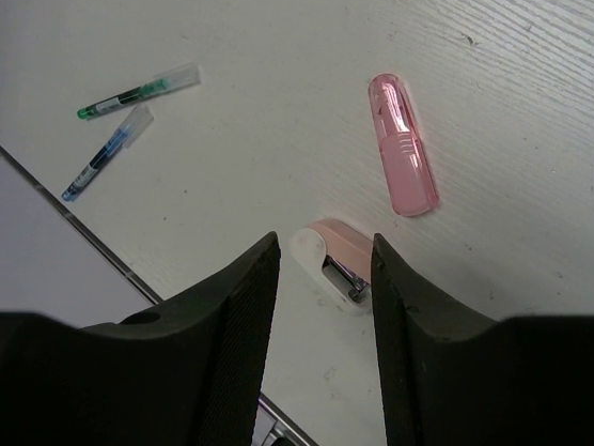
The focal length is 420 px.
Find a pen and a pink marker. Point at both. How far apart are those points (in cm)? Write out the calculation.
Pen: pixel (136, 122), depth ≈ 34.8 cm
Pink marker: pixel (413, 197), depth ≈ 24.3 cm
Gap across the image ≈ 22.3 cm
Depth gap = 34.8 − 24.3 = 10.5 cm
Straight-line distance = √(gap across the image² + depth gap²) = √(22.3² + 10.5²) = 24.6 cm
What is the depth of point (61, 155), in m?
0.402
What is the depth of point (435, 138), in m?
0.247
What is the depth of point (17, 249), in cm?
45.2
